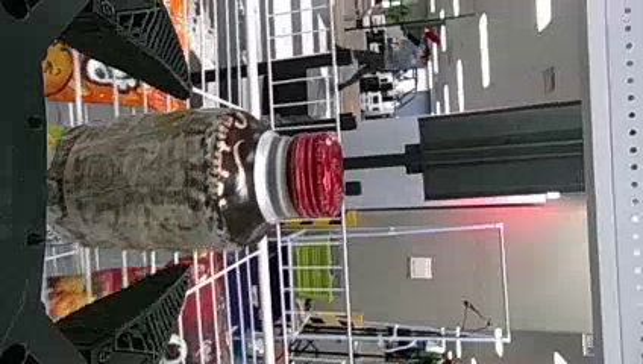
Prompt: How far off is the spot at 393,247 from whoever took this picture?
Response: 6.4 feet

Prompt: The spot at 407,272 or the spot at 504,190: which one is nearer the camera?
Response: the spot at 504,190

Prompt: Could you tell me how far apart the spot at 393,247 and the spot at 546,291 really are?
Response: 2.8 feet

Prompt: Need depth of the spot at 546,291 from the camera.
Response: 5.8 feet

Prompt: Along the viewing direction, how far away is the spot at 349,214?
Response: 6.5 feet

